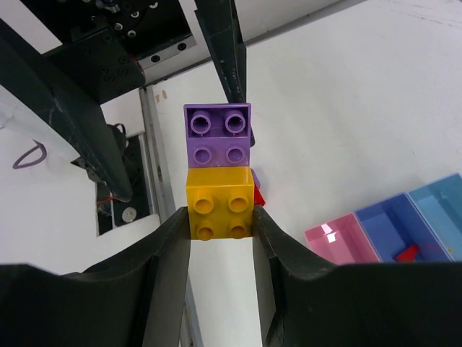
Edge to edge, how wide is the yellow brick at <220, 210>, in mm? 31
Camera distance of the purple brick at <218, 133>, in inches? 5.5
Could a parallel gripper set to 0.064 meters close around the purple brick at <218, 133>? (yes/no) yes
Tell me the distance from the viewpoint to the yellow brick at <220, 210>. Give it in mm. 135
